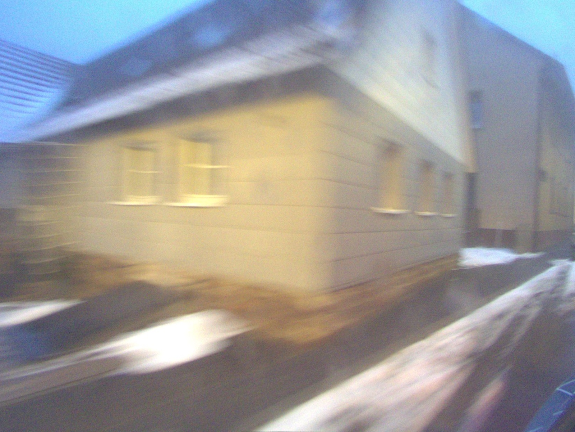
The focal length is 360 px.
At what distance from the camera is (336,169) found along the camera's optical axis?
12.5ft

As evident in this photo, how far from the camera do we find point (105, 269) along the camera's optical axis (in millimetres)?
6120

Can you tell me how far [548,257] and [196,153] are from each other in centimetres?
1177

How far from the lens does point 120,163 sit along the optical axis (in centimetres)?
592

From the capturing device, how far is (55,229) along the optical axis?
666cm

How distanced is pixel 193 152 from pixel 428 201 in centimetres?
454

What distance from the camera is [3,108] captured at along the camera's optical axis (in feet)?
37.0

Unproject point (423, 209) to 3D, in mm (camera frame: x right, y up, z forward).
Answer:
(2380, 113, 6291)

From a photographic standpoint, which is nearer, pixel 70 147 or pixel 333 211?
pixel 333 211

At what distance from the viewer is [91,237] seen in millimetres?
6550

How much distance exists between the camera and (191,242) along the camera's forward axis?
15.8ft

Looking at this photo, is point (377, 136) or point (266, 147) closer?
point (266, 147)

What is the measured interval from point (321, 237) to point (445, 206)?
205 inches

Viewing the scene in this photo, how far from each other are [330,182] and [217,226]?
64.1 inches

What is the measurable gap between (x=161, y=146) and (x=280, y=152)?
2.26 metres

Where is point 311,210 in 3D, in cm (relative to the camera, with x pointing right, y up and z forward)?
(25, 5, 367)

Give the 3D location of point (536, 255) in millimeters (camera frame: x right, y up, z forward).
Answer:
(8275, -1248, 12029)

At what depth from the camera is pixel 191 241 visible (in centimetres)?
481

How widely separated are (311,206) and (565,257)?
11.9 meters

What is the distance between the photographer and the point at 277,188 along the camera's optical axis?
155 inches

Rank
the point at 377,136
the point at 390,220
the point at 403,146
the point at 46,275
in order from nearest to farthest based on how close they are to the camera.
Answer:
the point at 377,136 < the point at 390,220 < the point at 403,146 < the point at 46,275

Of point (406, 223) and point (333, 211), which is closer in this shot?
point (333, 211)

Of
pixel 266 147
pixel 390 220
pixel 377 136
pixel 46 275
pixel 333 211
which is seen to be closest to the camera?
pixel 333 211
